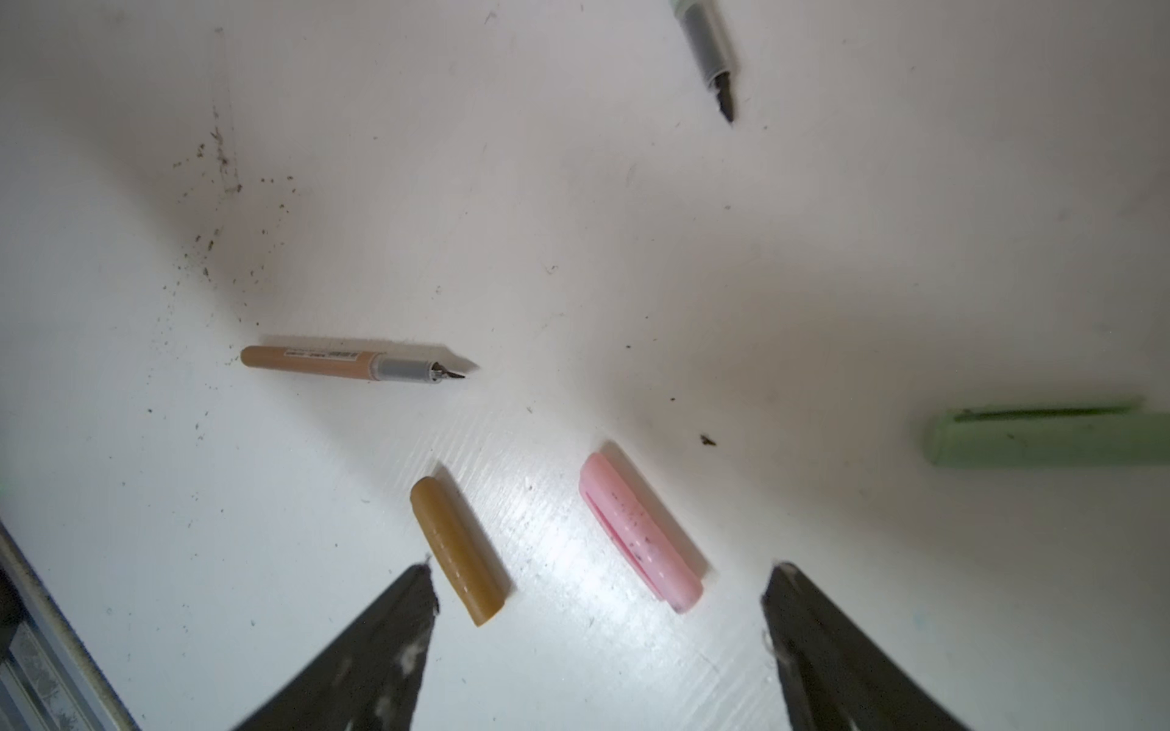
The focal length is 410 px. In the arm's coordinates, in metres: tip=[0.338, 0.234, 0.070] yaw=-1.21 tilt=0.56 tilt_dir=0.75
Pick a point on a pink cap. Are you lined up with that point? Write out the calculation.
Pink cap: pixel (638, 535)
Where the gripper would land: (630, 518)
Gap right in the image ~ 0.004 m
Gap up in the image ~ -0.005 m
Image right, in the arm's axes = (cos(yaw), sin(yaw)) = (cos(-1.21), sin(-1.21)) = (0.353, -0.936)
Image up, in the arm's axes = (-sin(yaw), cos(yaw)) = (0.936, 0.353)
Move = gap right * image right + gap up * image up = 0.004 * (0.353, -0.936) + (-0.005) * (0.936, 0.353) = (-0.003, -0.006) m
Goal = tip + move = (0.338, 0.234) + (-0.003, -0.006) = (0.335, 0.228) m
Length of the move = sqrt((-0.003)**2 + (-0.006)**2) = 0.007 m
Lined up (within 0.02 m)? 0.007 < 0.02, so yes
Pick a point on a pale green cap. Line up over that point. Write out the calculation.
Pale green cap: pixel (1044, 437)
Where the gripper would land: (630, 518)
Gap right in the image ~ 0.121 m
Gap up in the image ~ 0.032 m
Image right, in the arm's axes = (cos(yaw), sin(yaw)) = (cos(-1.21), sin(-1.21)) = (0.353, -0.936)
Image up, in the arm's axes = (-sin(yaw), cos(yaw)) = (0.936, 0.353)
Move = gap right * image right + gap up * image up = 0.121 * (0.353, -0.936) + 0.032 * (0.936, 0.353) = (0.073, -0.102) m
Goal = tip + move = (0.338, 0.234) + (0.073, -0.102) = (0.411, 0.132) m
Length of the move = sqrt(0.073**2 + (-0.102)**2) = 0.125 m
Lined up before moving (within 0.02 m)? 0.125 >= 0.02, so no
